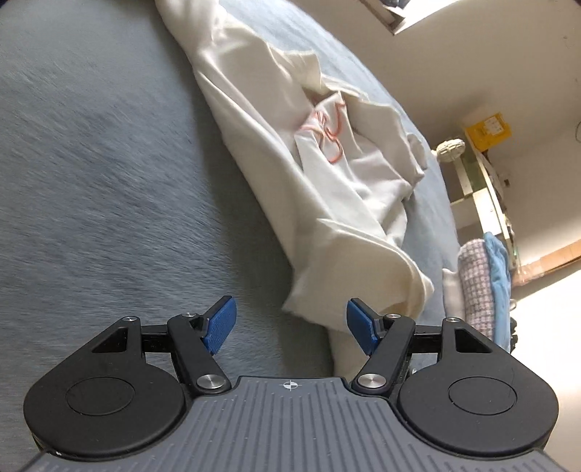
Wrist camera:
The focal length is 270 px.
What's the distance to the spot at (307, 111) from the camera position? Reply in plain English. The spot at (307, 111) sits about 12.2 inches away.
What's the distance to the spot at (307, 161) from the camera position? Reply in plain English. The spot at (307, 161) sits about 10.1 inches away.
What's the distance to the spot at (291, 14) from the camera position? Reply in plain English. The spot at (291, 14) sits about 19.3 inches away.
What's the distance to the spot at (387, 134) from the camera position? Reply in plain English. The spot at (387, 134) sits about 16.1 inches away.
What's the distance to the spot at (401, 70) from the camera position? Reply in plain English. The spot at (401, 70) sits about 45.3 inches away.
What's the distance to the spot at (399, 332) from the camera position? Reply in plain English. The spot at (399, 332) sits about 3.4 inches away.
